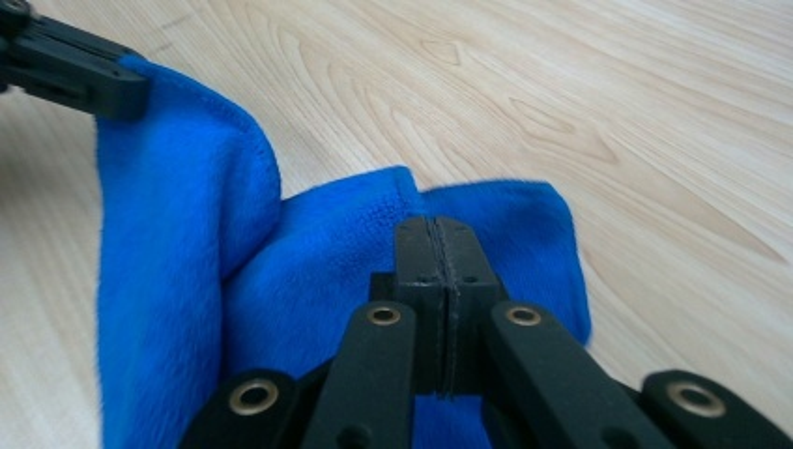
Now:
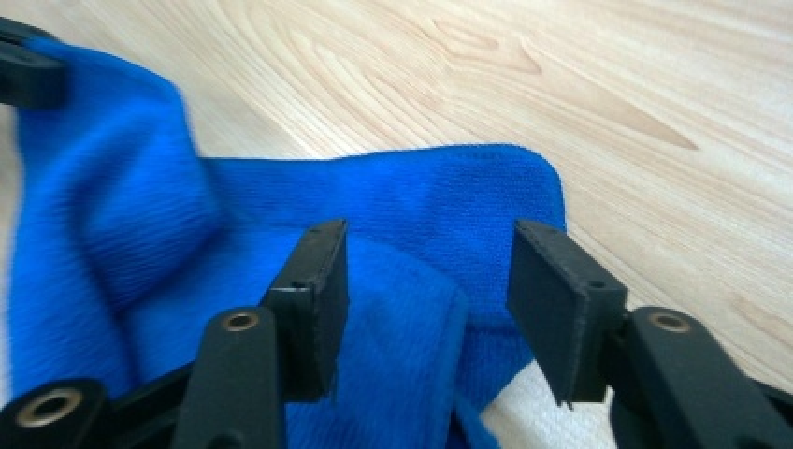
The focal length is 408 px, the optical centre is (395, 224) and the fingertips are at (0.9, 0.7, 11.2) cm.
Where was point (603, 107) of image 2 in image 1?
[682, 206]
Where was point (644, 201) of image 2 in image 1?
[726, 312]
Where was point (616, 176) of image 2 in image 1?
[696, 282]
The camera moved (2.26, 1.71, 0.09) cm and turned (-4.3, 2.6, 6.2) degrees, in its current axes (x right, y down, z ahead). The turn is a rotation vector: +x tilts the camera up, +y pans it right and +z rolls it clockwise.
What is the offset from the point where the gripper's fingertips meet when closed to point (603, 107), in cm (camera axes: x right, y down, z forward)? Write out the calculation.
Match in image 1: (682, 206)
Lens distortion: small
Without the rotation = (682, 206) rotated by (4.3, -2.6, -6.2) degrees = (652, 147)
Shift in x = 652 − 603 = 49 px
Pixels from centre = 652 − 395 = 257 px
Depth = (focal length × move right − pixels from centre × move ahead) / shift = (408 × 2.26 − 257 × 0.09) / 49 = (922.08 − 23.13) / 49 = 898.95 / 49 = 18.3 cm
Right of the camera = (x − centre x) × depth / focal length = (603 − 395) × 18.3 / 408 = 9.3 cm
Down from the camera = (y − centre y) × depth / focal length = (107 − 224) × 18.3 / 408 = -5.2 cm
Offset = (right, down, depth) − fingertips = (9.3, -5.2, 18.3) − (0.9, 0.7, 11.2) = (8.4, -5.9, 7.1) cm
Between the fingers? no
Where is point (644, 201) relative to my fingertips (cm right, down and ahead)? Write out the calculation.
Match in image 1: (726, 312)
Lens distortion: small
Without the rotation = (726, 312) rotated by (4.3, -2.6, -6.2) degrees = (699, 245)
Shift in x = 699 − 644 = 55 px
Pixels from centre = 699 − 395 = 304 px
Depth = (focal length × move right − pixels from centre × move ahead) / shift = (408 × 2.26 − 304 × 0.09) / 55 = (922.08 − 27.36) / 55 = 894.72 / 55 = 16.3 cm
Right of the camera = (x − centre x) × depth / focal length = (644 − 395) × 16.3 / 408 = 9.9 cm
Down from the camera = (y − centre y) × depth / focal length = (201 − 224) × 16.3 / 408 = -0.9 cm
Offset = (right, down, depth) − fingertips = (9.9, -0.9, 16.3) − (0.9, 0.7, 11.2) = (9.0, -1.6, 5.1) cm
Between the fingers? no
